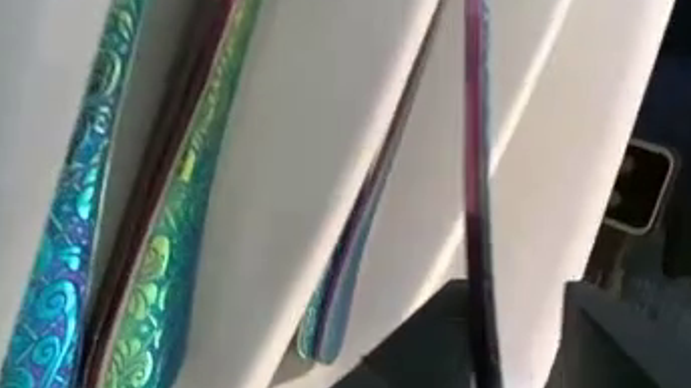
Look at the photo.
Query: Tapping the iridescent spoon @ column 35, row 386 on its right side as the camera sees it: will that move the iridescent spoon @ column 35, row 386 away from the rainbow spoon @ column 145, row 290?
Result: yes
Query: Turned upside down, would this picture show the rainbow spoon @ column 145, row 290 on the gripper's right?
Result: yes
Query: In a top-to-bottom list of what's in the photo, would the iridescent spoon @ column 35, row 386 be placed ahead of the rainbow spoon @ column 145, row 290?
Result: no
